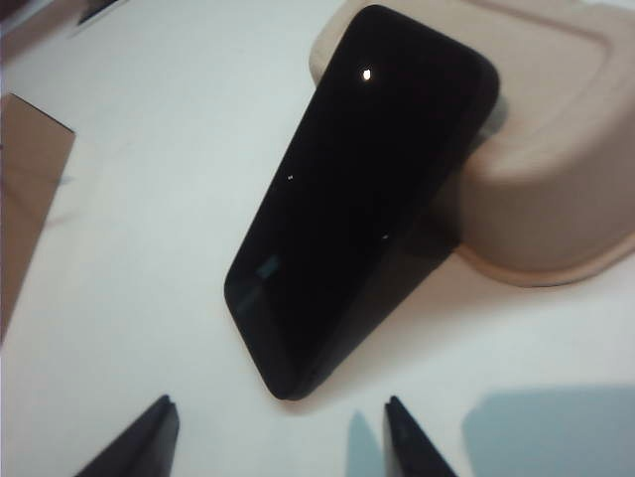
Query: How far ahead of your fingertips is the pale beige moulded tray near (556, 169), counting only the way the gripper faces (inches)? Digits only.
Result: 3.0
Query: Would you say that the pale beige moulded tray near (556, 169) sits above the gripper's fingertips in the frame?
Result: yep
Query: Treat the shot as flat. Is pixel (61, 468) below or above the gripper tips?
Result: below
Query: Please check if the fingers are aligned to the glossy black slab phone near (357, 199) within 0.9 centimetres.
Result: nope
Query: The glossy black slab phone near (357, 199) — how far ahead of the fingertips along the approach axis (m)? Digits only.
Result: 0.100
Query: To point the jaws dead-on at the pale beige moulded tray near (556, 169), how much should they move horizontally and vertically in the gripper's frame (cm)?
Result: 8.2 to the right, then 2.4 up
